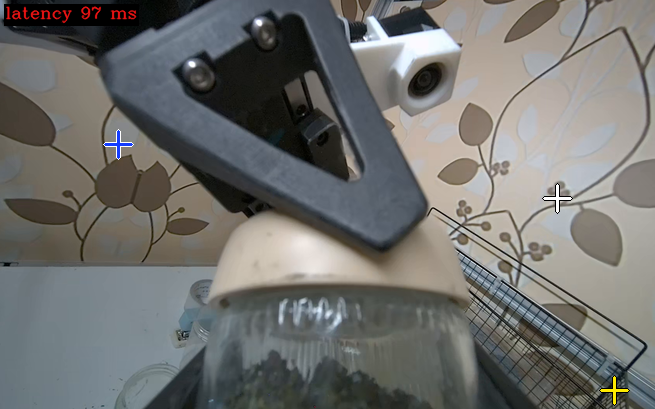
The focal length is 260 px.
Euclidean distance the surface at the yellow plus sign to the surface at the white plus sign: 0.27 meters
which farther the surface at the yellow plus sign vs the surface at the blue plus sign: the surface at the blue plus sign
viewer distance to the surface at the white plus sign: 0.46 meters
